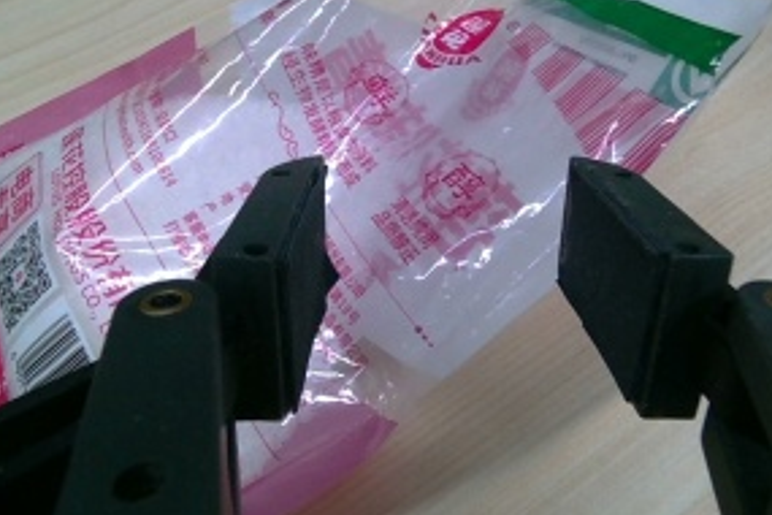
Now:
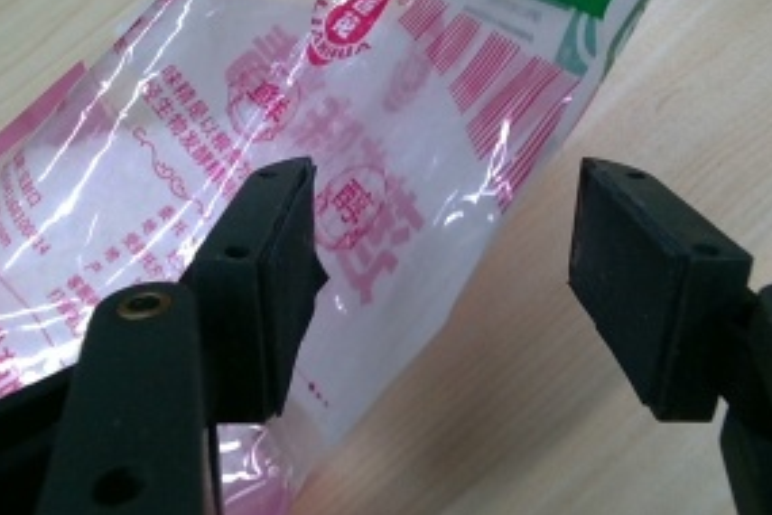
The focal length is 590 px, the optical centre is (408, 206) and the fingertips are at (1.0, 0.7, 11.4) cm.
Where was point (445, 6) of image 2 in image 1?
[551, 38]
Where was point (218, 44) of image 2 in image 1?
[343, 34]
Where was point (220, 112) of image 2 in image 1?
[339, 91]
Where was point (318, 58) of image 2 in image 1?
[427, 62]
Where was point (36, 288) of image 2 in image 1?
[156, 217]
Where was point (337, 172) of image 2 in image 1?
[443, 157]
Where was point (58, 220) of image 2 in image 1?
[187, 159]
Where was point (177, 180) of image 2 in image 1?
[294, 143]
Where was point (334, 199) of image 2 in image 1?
[444, 178]
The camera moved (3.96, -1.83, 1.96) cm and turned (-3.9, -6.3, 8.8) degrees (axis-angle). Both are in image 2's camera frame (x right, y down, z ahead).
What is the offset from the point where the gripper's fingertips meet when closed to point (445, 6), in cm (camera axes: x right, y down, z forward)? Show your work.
In image 1: (551, 38)
Lens distortion: small
With the camera's turn undone = (551, 38) rotated by (3.9, 6.3, -8.8) degrees = (593, -39)
Parallax in x = 593 - 445 = 148 px
Pixels from centre = 593 - 408 = 185 px
Depth = (focal length * move right - pixels from centre * move ahead) / parallax = (590 * 3.96 - 185 * 1.96) / 148 = (2336.4 - 362.6) / 148 = 1973.8 / 148 = 13.3 cm
Right of the camera = (x - centre x) * depth / focal length = (445 - 408) * 13.3 / 590 = 0.8 cm
Down from the camera = (y - centre y) * depth / focal length = (6 - 206) * 13.3 / 590 = -4.5 cm
From the fingertips = (right, down, depth) - fingertips = (0.8, -4.5, 13.3) - (1.0, 0.7, 11.4) = (-0.2, -5.2, 1.9) cm
Would closing now pinch that exact spot? no
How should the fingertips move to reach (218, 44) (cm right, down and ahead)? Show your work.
In image 1: (343, 34)
Lens distortion: small
With the camera's turn undone = (343, 34) rotated by (3.9, 6.3, -8.8) degrees = (378, -1)
Parallax in x = 378 - 218 = 160 px
Pixels from centre = 378 - 408 = -30 px
Depth = (focal length * move right - pixels from centre * move ahead) / parallax = (590 * 3.96 - (-30) * 1.96) / 160 = (2336.4 - (-58.8)) / 160 = 2395.2 / 160 = 15.0 cm
Right of the camera = (x - centre x) * depth / focal length = (218 - 408) * 15.0 / 590 = -4.8 cm
Down from the camera = (y - centre y) * depth / focal length = (44 - 206) * 15.0 / 590 = -4.1 cm
From the fingertips = (right, down, depth) - fingertips = (-4.8, -4.1, 15.0) - (1.0, 0.7, 11.4) = (-5.8, -4.8, 3.6) cm
Would closing now pinch that exact spot? no
